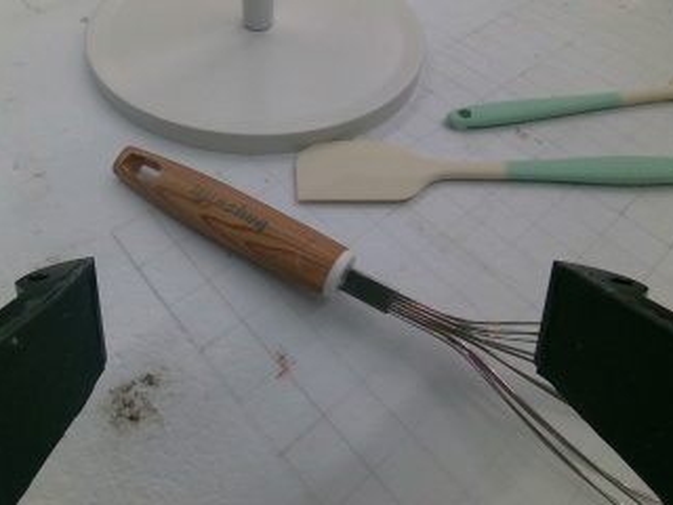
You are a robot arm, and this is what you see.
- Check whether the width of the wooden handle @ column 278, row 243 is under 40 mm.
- yes
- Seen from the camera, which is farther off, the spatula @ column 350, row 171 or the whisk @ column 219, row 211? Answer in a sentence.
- Between the spatula @ column 350, row 171 and the whisk @ column 219, row 211, the object deeper in the scene is the spatula.
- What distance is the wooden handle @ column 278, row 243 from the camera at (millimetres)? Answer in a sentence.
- The wooden handle @ column 278, row 243 sits 179 mm from the camera.
